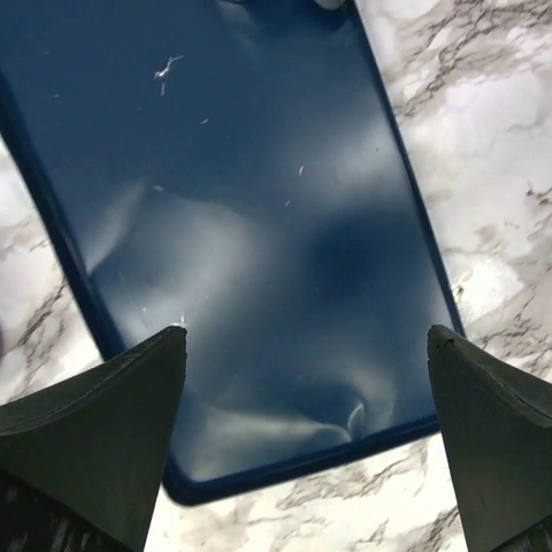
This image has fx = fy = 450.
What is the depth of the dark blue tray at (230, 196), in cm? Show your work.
Physical span ≈ 21.7 cm
Opposite edges: (63, 261), (401, 144)
Span in the image = sqrt((401 - 63)^2 + (261 - 144)^2) = 358 px
Distance from the camera = focal length * physical span / span in the image = 450 * 21.7 / 358 = 27.3 cm
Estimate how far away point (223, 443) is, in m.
0.29
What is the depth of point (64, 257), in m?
0.28
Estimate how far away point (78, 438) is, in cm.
8.4
